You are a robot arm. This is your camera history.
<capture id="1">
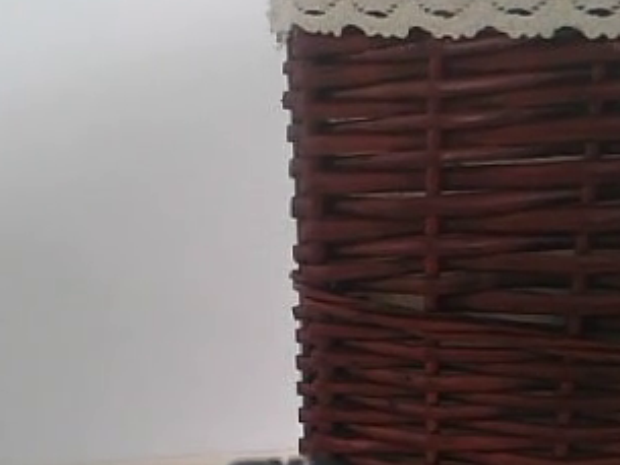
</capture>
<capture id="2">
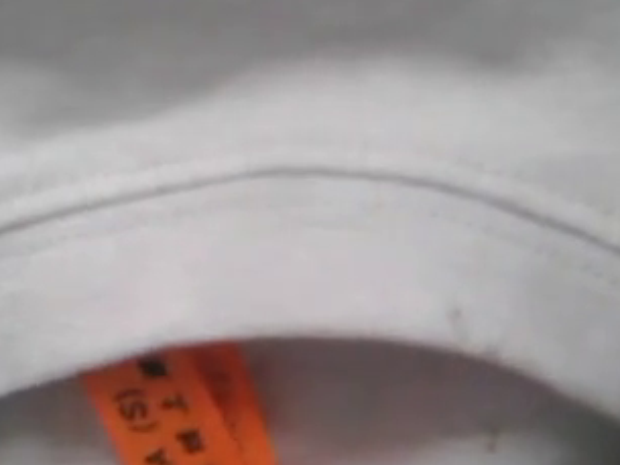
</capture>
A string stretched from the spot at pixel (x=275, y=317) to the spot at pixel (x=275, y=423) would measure 1.5 cm.
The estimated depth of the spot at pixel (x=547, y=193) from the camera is 11.7 cm.
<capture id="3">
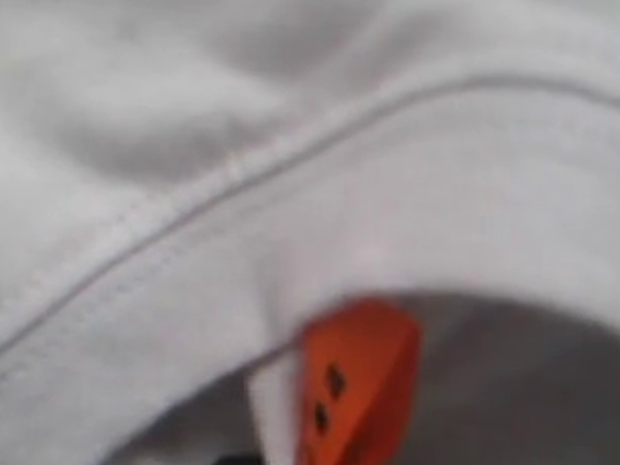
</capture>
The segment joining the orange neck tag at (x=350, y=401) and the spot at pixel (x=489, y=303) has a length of 2.2 cm.
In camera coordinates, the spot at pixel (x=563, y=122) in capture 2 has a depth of 11.7 cm.
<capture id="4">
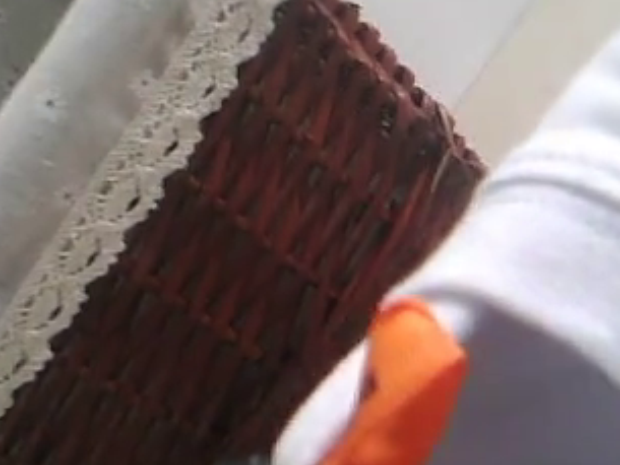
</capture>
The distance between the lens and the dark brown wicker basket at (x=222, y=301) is 38.5 cm.
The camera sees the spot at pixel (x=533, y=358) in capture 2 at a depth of 11.5 cm.
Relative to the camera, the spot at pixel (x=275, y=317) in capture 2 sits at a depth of 11.4 cm.
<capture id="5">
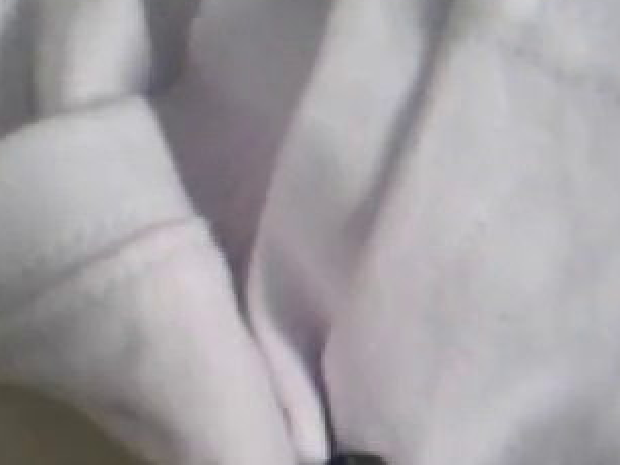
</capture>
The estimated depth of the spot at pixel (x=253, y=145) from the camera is 13.9 cm.
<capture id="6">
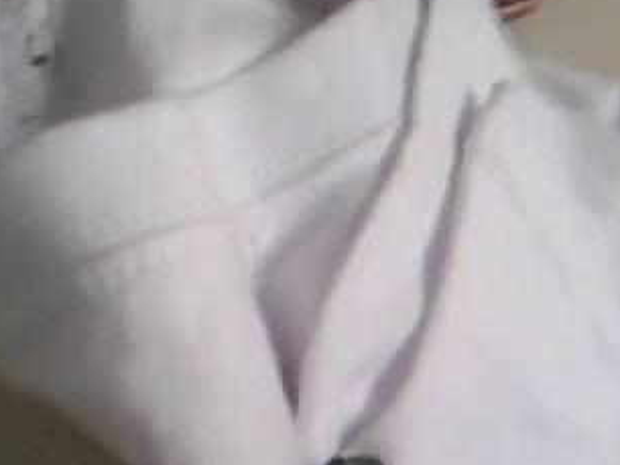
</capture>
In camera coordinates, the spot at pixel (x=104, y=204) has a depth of 11.5 cm.
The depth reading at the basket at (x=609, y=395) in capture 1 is 24.0 cm.
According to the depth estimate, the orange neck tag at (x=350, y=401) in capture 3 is 10.4 cm from the camera.
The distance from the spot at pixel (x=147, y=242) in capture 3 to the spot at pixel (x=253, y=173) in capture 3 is 1.4 cm.
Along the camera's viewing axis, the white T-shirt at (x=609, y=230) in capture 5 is 14.8 cm out.
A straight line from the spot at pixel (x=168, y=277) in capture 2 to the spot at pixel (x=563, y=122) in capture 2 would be 4.9 cm long.
